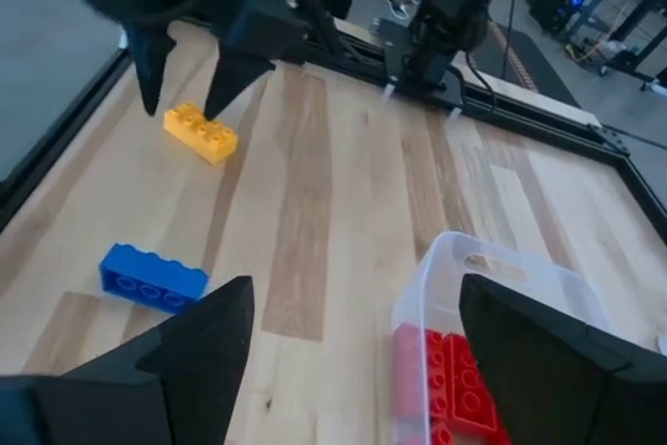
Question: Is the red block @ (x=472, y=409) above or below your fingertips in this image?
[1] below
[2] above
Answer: [1]

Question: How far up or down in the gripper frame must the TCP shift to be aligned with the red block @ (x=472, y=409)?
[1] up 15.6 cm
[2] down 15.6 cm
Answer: [2]

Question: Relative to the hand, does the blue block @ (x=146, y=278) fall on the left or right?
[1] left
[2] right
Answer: [1]

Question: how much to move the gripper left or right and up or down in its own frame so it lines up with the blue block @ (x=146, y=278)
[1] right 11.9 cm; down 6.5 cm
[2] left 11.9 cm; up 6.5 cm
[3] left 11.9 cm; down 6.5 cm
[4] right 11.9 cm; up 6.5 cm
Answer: [3]

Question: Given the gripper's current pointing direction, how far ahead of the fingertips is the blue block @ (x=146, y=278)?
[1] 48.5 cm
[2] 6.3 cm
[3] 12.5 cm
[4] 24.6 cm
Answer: [3]

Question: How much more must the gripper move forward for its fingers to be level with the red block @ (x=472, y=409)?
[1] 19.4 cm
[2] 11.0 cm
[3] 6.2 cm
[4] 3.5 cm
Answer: [2]

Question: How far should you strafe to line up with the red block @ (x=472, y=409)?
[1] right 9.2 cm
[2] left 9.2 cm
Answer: [1]

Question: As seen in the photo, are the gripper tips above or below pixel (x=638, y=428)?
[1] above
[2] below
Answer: [1]

